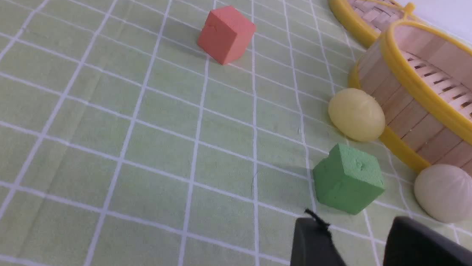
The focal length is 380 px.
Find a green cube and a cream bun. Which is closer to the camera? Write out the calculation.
Green cube: pixel (348, 178), depth ≈ 27.1 cm
Cream bun: pixel (444, 194), depth ≈ 31.7 cm
Comparison: 27.1 < 31.7
Closer to the camera: green cube
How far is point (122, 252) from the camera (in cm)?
20.7
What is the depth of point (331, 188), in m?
0.282
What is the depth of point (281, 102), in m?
0.359
